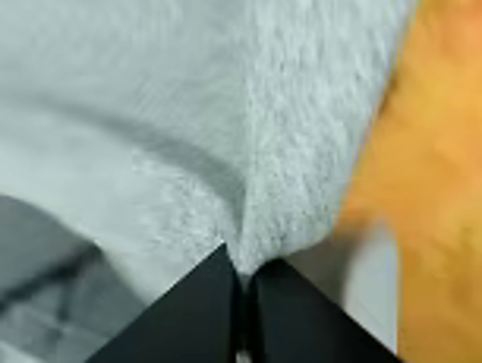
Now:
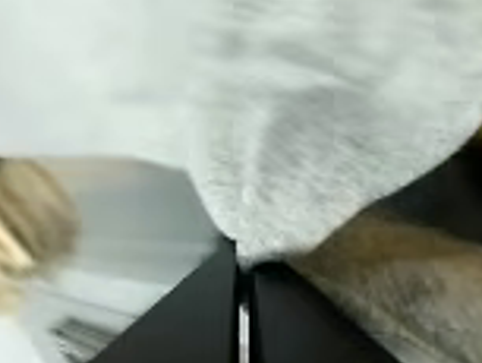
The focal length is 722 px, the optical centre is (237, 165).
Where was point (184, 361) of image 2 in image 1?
on the gripper
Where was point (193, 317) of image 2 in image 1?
on the gripper
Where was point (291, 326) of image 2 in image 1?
on the gripper
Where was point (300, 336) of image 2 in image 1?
on the gripper
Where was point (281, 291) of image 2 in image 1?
on the gripper
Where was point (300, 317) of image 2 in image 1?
on the gripper
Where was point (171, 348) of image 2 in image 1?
on the gripper
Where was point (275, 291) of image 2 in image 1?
on the gripper
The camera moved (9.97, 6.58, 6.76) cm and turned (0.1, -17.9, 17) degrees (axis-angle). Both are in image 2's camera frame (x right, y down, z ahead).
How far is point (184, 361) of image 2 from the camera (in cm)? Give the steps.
Match in image 1: it moves with the camera, so can't triangulate
Depth ~ 12.9 cm
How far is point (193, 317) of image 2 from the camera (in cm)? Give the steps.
Match in image 1: it moves with the camera, so can't triangulate
Depth ~ 14.7 cm
